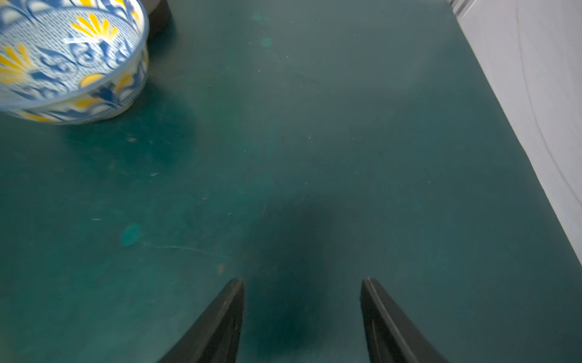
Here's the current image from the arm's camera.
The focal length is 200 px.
| planar fingertip move to the small blue-patterned bowl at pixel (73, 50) | left by 8 in, up by 4 in |
